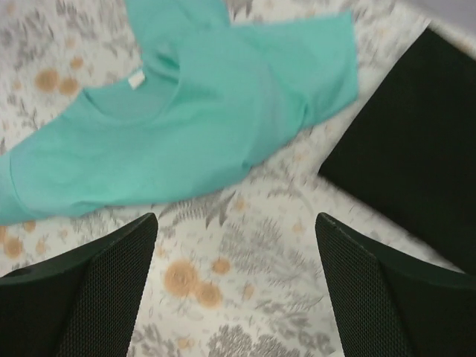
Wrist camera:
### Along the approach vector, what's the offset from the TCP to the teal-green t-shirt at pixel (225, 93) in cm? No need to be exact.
around 23 cm

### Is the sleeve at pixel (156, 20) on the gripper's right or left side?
left

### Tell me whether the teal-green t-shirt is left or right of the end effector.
left

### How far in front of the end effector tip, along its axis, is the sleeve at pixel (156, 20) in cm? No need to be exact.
around 36 cm

